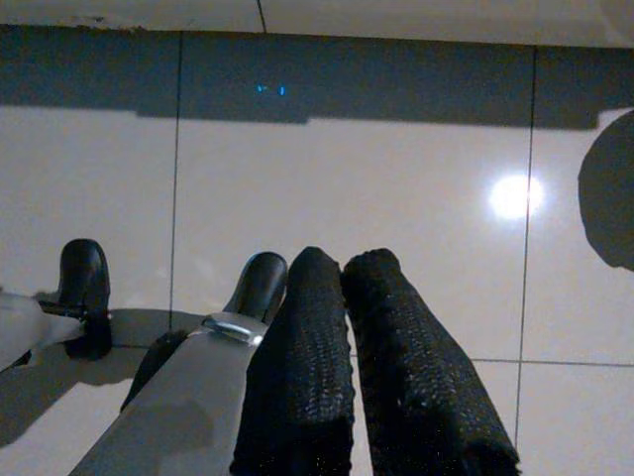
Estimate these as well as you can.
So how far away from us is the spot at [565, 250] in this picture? Its depth is about 63.7cm.
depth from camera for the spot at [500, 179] Approximately 63.1cm.
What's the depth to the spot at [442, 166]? About 62.7cm.
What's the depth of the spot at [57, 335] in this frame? Looks like 51.5cm.
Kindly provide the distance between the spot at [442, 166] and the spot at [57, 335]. Just about 59.6cm.
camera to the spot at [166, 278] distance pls Depth: 63.3cm.
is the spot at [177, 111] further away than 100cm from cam Nope
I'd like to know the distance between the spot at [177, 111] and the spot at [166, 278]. Somewhere around 26.6cm.
